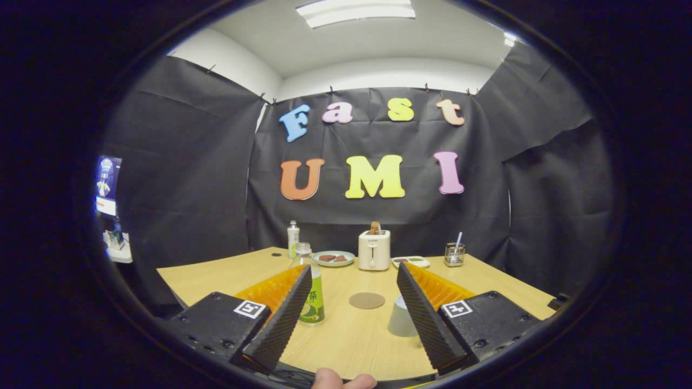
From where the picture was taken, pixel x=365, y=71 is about 1289 millimeters away.
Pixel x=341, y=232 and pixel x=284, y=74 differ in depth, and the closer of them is pixel x=341, y=232.
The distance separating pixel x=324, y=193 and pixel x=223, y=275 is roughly 777 millimeters.
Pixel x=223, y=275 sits 433 millimeters from the camera.
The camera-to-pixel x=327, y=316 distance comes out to 302 millimeters.
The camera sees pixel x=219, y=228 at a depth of 858 millimeters.
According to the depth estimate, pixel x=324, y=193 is 1058 millimeters from the camera.
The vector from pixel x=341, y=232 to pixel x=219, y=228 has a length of 799 millimeters.
